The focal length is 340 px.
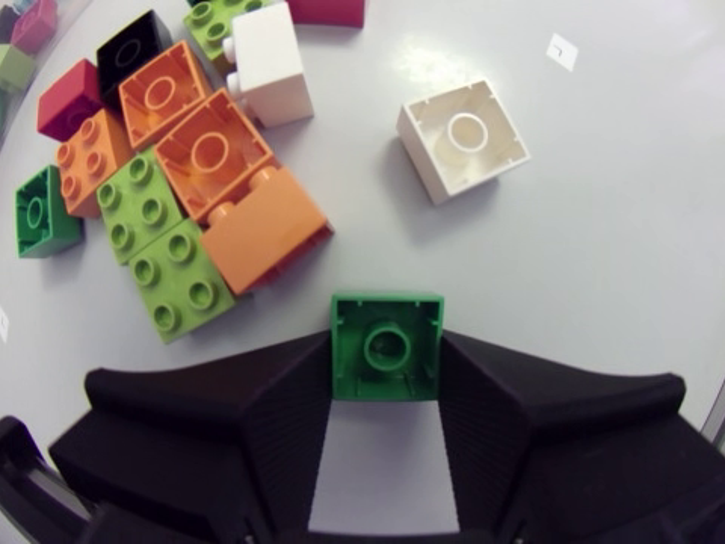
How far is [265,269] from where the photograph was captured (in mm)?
86

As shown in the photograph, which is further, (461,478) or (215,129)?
(215,129)

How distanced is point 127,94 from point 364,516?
19.4cm

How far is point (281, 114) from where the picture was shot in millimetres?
106

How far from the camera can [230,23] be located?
0.094 meters

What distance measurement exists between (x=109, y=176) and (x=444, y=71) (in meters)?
0.134

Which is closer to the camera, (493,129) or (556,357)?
(493,129)

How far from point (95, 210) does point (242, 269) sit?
87mm

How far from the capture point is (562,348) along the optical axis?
0.120m

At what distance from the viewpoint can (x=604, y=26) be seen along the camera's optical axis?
0.376 ft

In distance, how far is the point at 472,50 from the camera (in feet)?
0.377

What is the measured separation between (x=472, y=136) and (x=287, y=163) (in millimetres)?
64

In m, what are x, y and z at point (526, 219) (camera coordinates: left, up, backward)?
(-0.062, 0.019, -0.118)

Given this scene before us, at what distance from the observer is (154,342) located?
0.386ft

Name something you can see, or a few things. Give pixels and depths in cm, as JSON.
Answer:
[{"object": "lone white brick", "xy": [465, 139], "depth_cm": 9.8}, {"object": "green brick", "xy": [387, 346], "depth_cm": 10.2}]

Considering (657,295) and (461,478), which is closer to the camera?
(461,478)

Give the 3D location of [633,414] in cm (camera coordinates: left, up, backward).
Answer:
(-3.8, -2.2, -3.5)

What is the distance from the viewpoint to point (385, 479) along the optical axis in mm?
121
